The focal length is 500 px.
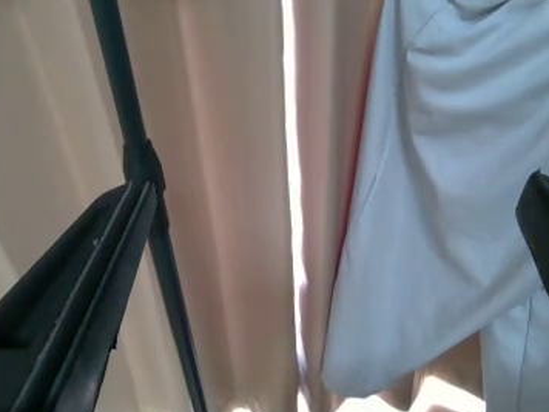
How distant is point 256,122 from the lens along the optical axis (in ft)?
2.107

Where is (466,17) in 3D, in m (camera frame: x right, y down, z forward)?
(0.192, -0.189, 0.503)

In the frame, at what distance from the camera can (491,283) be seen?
2.070 feet

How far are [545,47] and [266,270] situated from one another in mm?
507

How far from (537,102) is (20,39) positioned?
555 mm

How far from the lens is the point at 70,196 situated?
2.365 feet

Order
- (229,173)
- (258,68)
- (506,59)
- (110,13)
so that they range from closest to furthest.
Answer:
(110,13) < (506,59) < (258,68) < (229,173)

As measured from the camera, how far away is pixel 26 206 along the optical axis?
2.221ft

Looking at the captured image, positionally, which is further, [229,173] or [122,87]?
[229,173]

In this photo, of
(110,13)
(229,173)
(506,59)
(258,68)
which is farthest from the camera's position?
(229,173)

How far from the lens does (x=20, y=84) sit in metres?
0.604

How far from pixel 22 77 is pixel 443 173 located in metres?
0.504

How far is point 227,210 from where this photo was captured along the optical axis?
0.762 metres

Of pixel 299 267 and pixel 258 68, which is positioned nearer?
pixel 258 68

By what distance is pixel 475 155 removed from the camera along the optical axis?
1.829ft

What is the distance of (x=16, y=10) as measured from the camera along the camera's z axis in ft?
1.853

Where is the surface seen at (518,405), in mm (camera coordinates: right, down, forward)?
(358, 292, 721)

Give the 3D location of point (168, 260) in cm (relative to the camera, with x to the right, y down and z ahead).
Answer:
(-10.6, 5.5, 51.9)

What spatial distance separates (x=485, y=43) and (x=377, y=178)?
0.732 ft

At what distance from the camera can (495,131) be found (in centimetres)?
52.9

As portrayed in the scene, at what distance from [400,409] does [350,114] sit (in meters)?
0.742

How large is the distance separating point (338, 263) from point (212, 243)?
206 millimetres

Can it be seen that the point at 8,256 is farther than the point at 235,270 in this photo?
No
